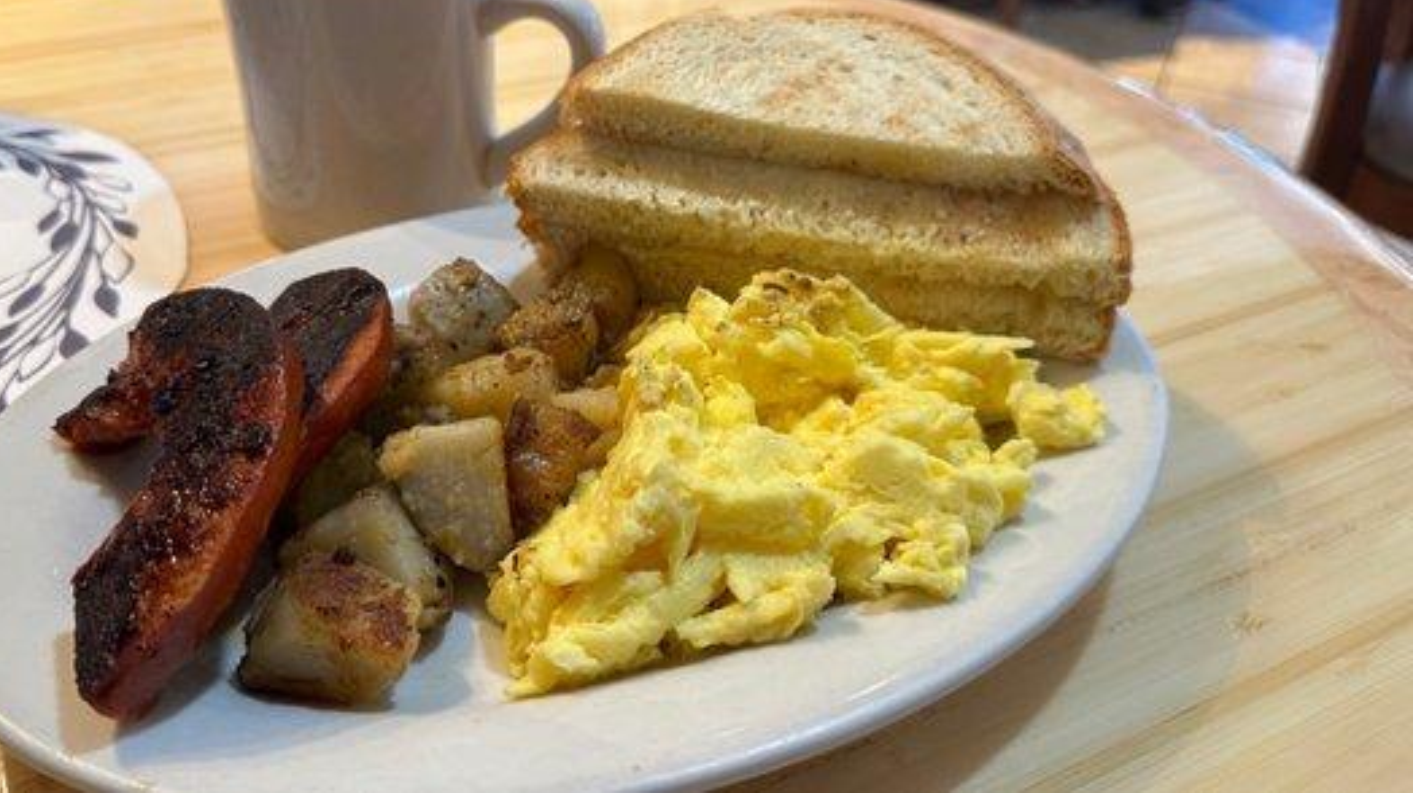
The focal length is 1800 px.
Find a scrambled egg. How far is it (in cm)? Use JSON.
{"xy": [777, 481], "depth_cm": 36.9}
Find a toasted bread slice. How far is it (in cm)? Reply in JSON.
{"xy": [834, 236], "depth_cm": 45.1}
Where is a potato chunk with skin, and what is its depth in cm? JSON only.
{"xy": [330, 632], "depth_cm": 35.0}
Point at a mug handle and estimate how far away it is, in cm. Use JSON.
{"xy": [551, 12], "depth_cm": 51.4}
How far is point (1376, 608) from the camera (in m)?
0.397
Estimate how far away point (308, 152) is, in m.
0.511
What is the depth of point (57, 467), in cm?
39.3
